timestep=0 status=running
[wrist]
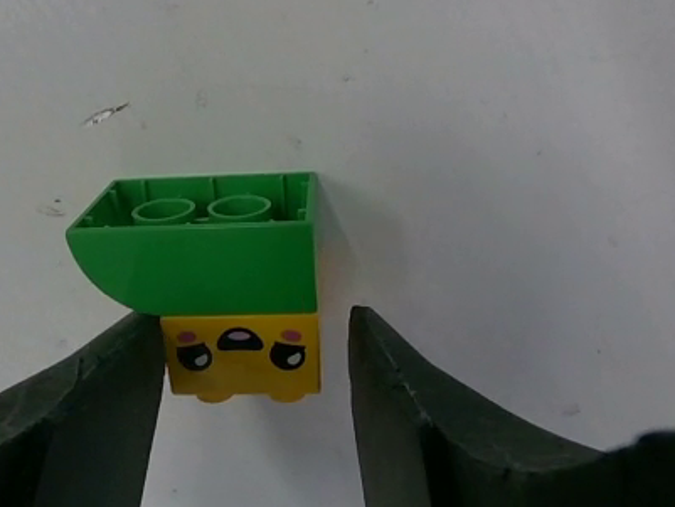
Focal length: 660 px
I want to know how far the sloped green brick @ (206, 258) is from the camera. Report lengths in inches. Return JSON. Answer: {"result_in": 4.9}
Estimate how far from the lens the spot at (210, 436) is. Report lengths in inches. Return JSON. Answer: {"result_in": 7.1}
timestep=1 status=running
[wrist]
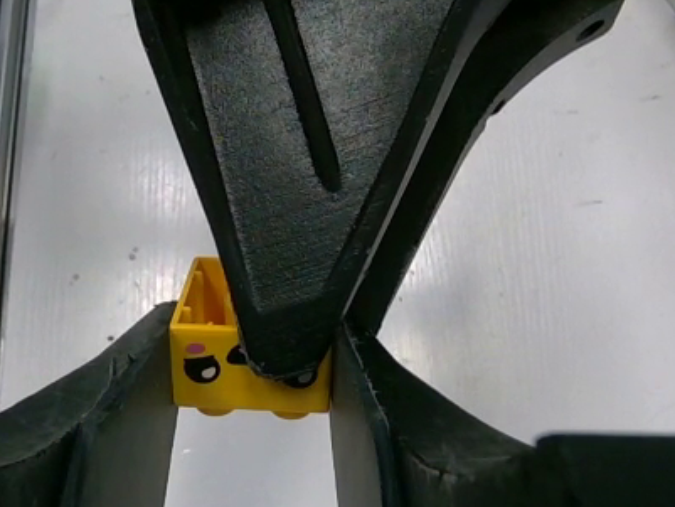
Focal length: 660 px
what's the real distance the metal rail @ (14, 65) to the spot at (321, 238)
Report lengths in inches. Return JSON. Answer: {"result_in": 17.0}
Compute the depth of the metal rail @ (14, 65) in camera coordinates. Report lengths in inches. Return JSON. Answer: {"result_in": 18.0}
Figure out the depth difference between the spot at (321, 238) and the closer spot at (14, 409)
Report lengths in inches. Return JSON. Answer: {"result_in": 1.4}
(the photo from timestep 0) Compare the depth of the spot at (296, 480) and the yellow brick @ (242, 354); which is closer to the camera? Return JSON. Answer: {"result": "yellow brick @ (242, 354)"}
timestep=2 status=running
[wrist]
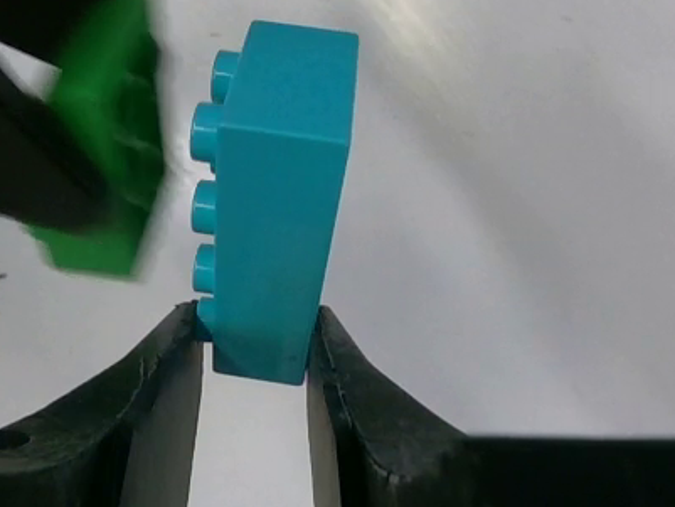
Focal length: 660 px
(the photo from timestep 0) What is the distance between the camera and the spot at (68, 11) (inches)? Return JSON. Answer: {"result_in": 5.2}
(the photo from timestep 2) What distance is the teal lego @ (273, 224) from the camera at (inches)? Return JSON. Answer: {"result_in": 4.1}
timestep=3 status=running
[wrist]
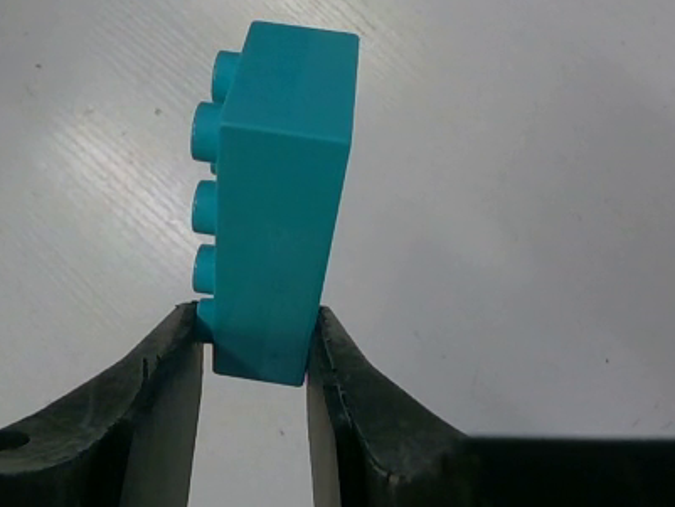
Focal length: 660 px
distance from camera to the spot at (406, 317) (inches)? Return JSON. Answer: {"result_in": 13.5}
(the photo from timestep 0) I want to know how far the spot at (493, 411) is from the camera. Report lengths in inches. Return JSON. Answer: {"result_in": 3.6}
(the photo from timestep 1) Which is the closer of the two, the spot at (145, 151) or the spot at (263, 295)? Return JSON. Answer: {"result": "spot at (263, 295)"}
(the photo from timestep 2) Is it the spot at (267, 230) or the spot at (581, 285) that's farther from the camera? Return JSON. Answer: {"result": "spot at (581, 285)"}
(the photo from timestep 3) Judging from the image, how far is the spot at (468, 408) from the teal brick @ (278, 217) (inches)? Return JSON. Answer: {"result_in": 10.5}
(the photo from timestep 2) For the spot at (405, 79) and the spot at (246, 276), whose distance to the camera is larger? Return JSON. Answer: {"result": "spot at (405, 79)"}
